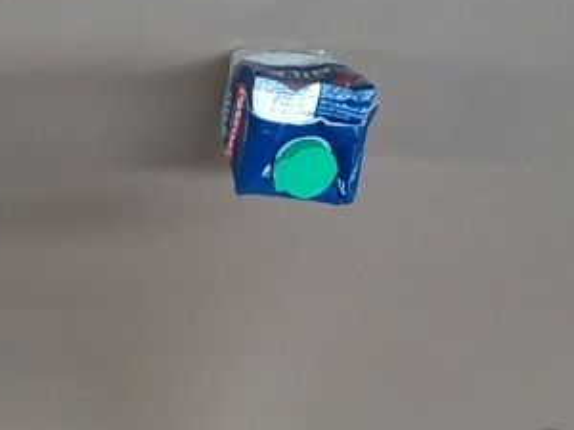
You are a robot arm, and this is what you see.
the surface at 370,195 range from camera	62.0 cm
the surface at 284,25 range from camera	56.6 cm
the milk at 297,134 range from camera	39.0 cm
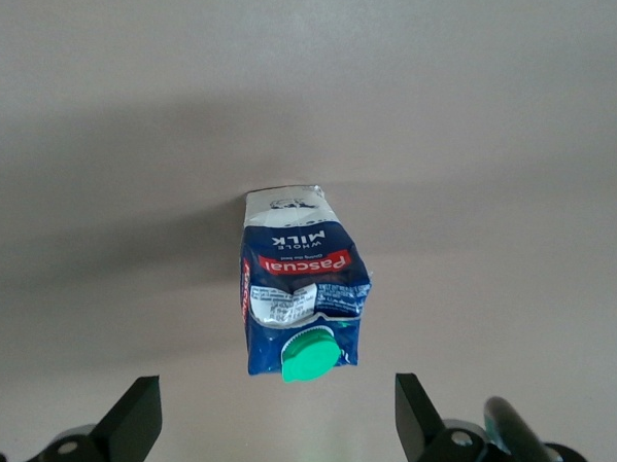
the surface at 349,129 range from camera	37.5 cm
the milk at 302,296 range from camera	20.4 cm
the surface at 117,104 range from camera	33.9 cm
